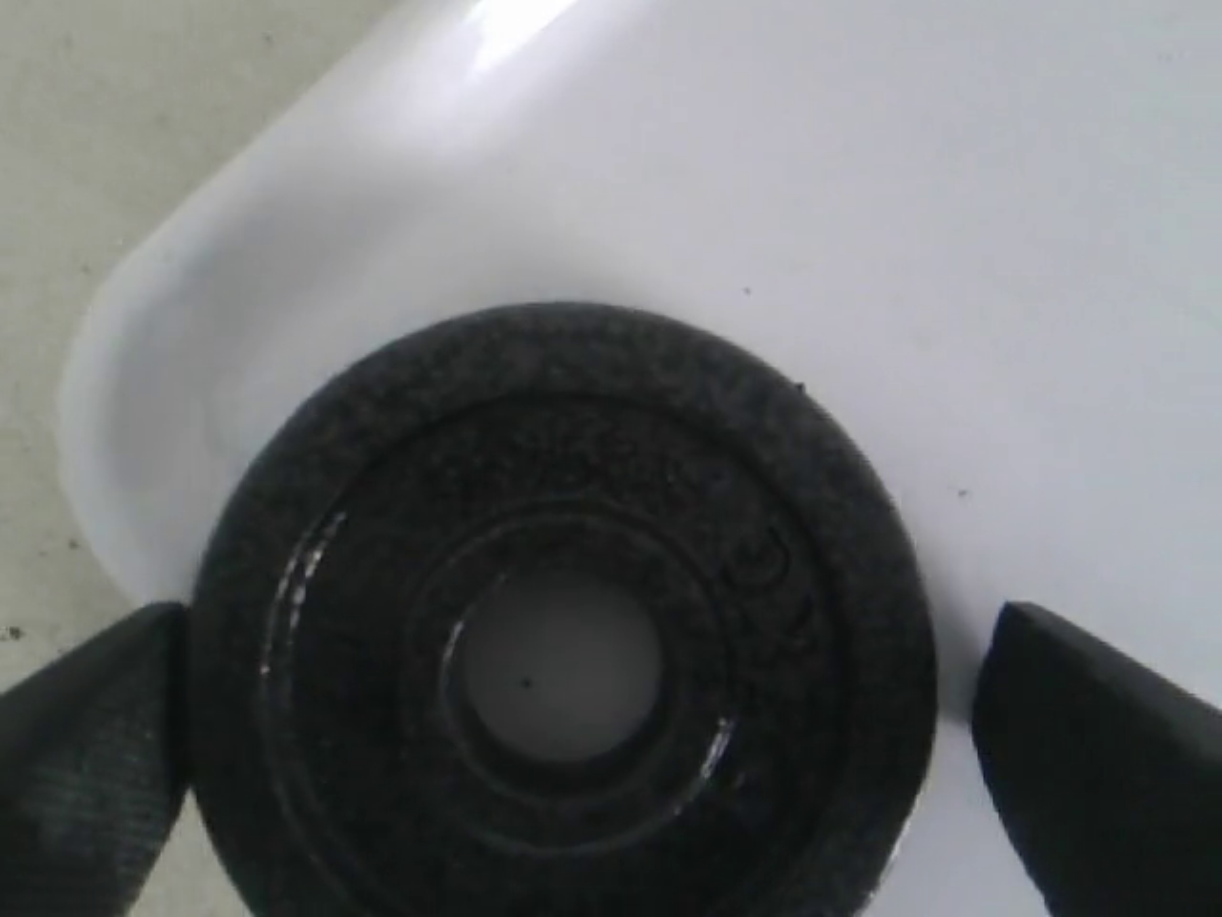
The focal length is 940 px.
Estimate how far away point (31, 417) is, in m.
0.140
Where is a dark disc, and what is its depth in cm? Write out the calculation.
Pixel: (384, 801)
Edge pixels: (195, 611), (927, 611)
Size in pixels = 927 − 195 = 732 px
Real size ≈ 8.6 cm
Distance = focal length × real size ÷ size in pixels = 940 × 8.6 ÷ 732 = 11.0 cm
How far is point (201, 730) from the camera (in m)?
0.112
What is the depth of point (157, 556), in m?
0.137
